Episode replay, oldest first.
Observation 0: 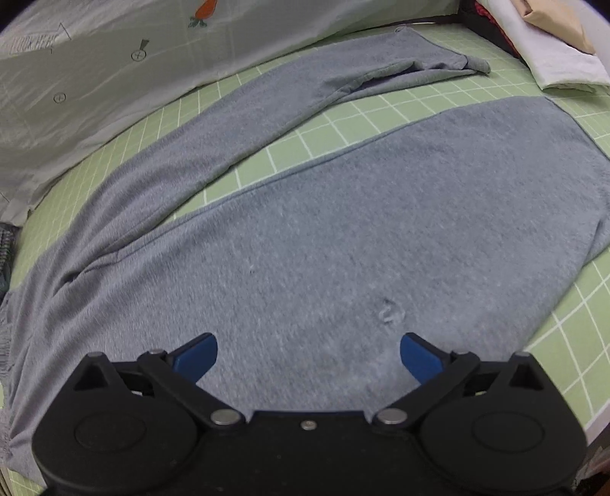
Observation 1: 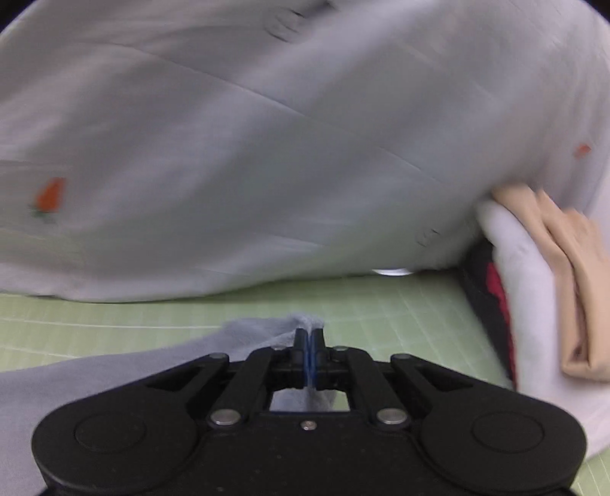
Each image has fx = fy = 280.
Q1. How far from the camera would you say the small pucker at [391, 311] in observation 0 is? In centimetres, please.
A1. 18.0 cm

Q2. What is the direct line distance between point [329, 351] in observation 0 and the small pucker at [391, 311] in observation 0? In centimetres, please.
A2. 4.7 cm

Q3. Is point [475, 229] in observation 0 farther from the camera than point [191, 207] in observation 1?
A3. no

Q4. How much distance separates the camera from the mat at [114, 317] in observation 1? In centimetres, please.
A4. 26.4 cm

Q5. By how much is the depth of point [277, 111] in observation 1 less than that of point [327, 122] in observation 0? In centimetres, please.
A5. 9.4 cm

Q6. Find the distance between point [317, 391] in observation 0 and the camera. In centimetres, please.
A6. 16.2 cm

